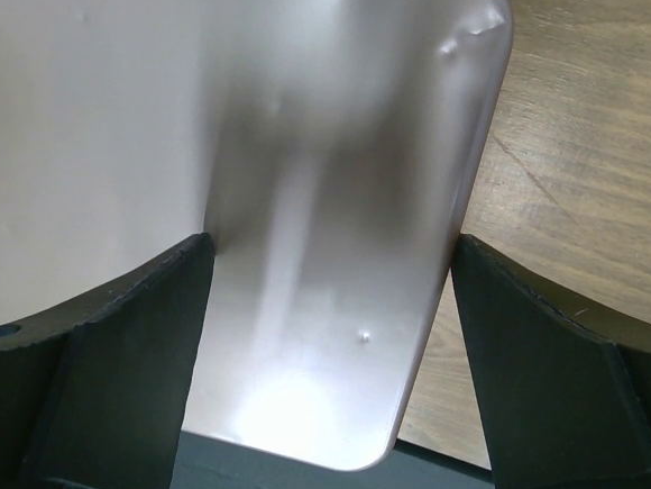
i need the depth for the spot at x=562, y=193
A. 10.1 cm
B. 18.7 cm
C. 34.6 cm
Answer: B
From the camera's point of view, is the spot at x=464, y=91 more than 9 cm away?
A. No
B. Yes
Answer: B
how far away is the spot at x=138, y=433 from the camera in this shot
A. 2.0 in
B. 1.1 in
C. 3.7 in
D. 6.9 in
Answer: C
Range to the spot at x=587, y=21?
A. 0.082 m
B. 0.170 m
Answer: B
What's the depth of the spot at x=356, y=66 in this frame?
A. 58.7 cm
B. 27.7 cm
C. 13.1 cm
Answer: C
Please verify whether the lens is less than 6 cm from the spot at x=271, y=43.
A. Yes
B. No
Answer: B
